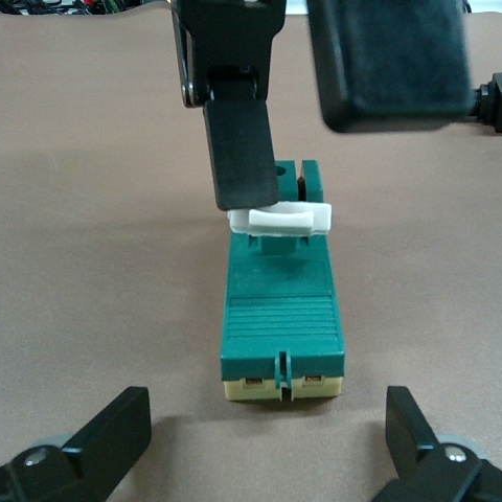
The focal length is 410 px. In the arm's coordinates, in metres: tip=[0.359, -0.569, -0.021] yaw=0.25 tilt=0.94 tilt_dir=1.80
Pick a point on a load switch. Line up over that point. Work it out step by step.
Load switch: at (282, 314)
Where the gripper would land: (267, 408)
Error right in the image ~ 0.006 m
Error up in the image ~ 0.014 m
Image right, in the arm's axes = (cos(yaw), sin(yaw)) = (cos(0.25), sin(0.25)) = (0.969, 0.247)
Image up, in the arm's axes = (-sin(yaw), cos(yaw)) = (-0.247, 0.969)
Move = error right * image right + error up * image up = 0.006 * (0.969, 0.247) + 0.014 * (-0.247, 0.969) = (0.002, 0.015) m
Goal = tip + move = (0.359, -0.569) + (0.002, 0.015) = (0.361, -0.554) m
Length of the move = sqrt(0.002**2 + 0.015**2) = 0.015 m
Already lined up (within 0.02 m)? 0.015 < 0.02, so yes
